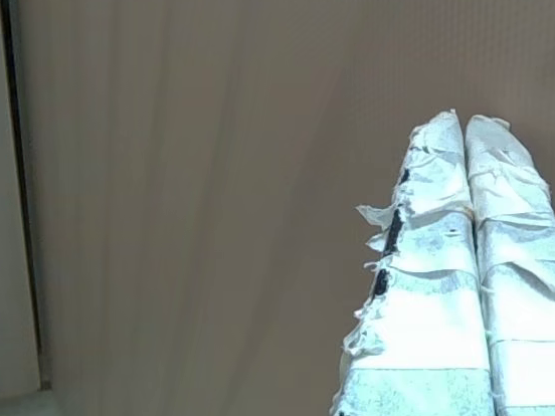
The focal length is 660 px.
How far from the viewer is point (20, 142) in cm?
50.9

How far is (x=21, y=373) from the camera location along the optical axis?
78.4 centimetres

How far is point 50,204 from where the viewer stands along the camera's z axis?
57.0 centimetres

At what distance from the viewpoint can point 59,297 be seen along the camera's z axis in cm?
65.7

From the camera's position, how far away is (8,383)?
2.624 feet

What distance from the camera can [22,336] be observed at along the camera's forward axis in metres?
0.722
